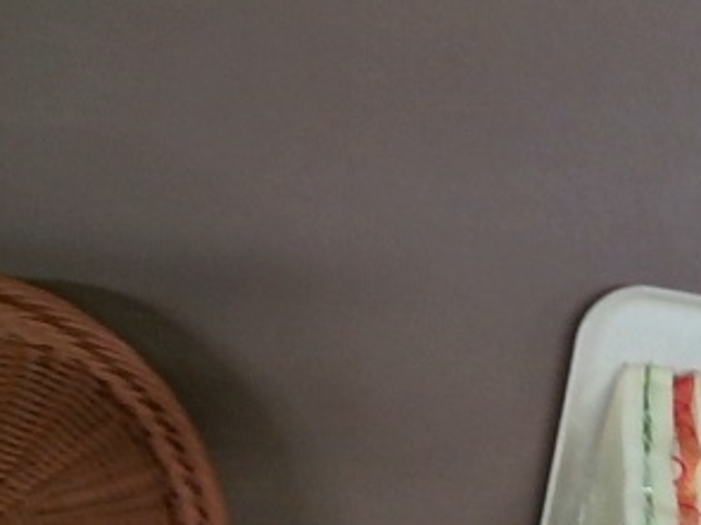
So how far is the surface at column 476, row 269 from the surface at column 400, row 188? I need it in inches.
Answer: Around 2.3 inches
From the camera, how far is the surface at column 417, row 276? I need it in inches.
Answer: Around 19.1 inches
How far away does the surface at column 421, row 511 sit from the point where this was shot? I need it in inches.
Answer: Around 19.5 inches
